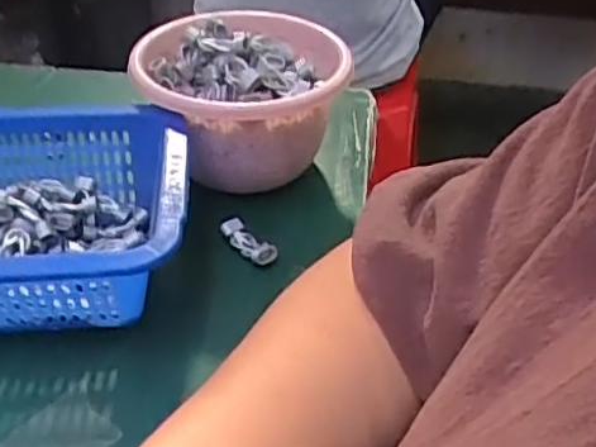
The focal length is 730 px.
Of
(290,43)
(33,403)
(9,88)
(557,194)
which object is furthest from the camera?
(9,88)

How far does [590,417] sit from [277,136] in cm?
31.0

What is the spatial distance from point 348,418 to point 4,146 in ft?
0.945

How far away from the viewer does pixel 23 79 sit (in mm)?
609

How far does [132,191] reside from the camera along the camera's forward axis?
1.524ft

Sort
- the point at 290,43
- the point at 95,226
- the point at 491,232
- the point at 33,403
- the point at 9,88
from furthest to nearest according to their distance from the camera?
the point at 9,88
the point at 290,43
the point at 95,226
the point at 33,403
the point at 491,232

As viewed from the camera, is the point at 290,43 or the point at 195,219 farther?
the point at 290,43

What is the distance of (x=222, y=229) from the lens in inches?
18.46

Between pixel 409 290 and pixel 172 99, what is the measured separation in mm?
202

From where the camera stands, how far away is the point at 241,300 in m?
0.430

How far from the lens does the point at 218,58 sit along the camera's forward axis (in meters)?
0.464

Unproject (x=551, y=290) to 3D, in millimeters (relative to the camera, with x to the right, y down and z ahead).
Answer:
(79, 21, 226)

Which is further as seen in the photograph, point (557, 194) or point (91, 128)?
point (91, 128)

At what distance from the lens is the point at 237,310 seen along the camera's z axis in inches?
16.78

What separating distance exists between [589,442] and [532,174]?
0.112m

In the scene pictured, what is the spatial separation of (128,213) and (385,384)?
9.03 inches

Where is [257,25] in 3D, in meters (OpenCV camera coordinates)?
(-0.028, -0.138, 0.505)

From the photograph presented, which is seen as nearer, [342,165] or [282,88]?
[282,88]

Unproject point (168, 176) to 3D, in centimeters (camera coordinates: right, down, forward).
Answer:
(-7.3, -2.6, 40.8)

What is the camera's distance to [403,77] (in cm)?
127.3

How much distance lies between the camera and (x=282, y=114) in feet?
1.474

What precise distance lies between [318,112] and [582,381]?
0.303 m

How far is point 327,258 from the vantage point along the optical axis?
0.358 metres
